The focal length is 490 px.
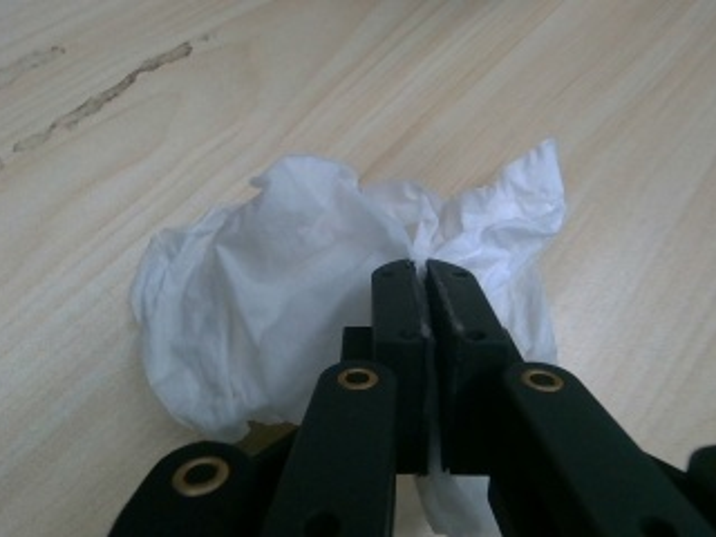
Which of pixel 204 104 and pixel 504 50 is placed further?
pixel 504 50

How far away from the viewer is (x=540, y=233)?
0.135m

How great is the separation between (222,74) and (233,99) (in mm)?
11

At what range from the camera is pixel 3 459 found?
0.107 metres

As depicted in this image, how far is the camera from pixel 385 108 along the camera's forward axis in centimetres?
15.9

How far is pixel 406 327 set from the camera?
81mm

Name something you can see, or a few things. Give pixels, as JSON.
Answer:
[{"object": "crumpled tissue", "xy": [271, 291]}]

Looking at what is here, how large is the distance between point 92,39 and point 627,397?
0.193 meters

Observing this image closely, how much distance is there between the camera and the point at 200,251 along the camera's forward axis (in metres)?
0.112

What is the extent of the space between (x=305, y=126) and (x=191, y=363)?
85 mm

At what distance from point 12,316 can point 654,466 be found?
13.4 centimetres

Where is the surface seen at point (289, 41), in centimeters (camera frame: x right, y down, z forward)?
(-2.3, -7.7, 16.6)

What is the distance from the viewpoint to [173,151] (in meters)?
0.143

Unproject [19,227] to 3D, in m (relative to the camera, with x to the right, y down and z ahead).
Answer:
(-0.088, -0.011, 0.128)

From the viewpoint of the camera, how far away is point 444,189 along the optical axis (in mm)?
148

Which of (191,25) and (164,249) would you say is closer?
(164,249)

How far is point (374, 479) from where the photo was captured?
52 millimetres

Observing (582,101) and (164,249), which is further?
(582,101)
